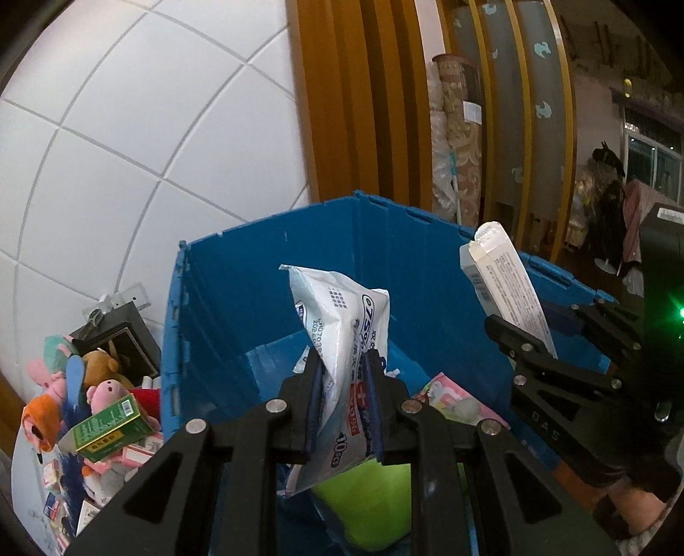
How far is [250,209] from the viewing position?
0.754 metres

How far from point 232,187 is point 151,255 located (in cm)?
31.8

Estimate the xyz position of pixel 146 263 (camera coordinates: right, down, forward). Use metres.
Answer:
(-0.574, -0.076, 0.622)

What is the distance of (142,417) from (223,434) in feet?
1.248

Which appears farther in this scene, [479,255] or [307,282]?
[479,255]

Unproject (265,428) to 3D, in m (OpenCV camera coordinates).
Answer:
(-0.022, 0.040, 0.067)

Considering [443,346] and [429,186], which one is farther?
[429,186]

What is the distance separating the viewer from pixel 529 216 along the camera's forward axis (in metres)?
1.025

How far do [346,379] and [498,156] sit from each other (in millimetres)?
1390

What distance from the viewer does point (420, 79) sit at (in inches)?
27.19

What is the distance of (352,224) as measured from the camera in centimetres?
60.3

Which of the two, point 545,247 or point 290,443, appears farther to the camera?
point 545,247

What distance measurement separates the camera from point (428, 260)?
0.419 m

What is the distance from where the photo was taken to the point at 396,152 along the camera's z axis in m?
0.781

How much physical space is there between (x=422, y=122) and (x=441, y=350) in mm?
802

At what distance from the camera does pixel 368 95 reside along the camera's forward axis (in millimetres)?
632

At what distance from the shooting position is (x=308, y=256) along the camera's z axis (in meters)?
0.584

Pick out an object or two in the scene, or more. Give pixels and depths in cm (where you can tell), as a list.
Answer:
- white tiled wall (128,128)
- open blue crate (265,300): 57.3 cm
- green box (111,428)
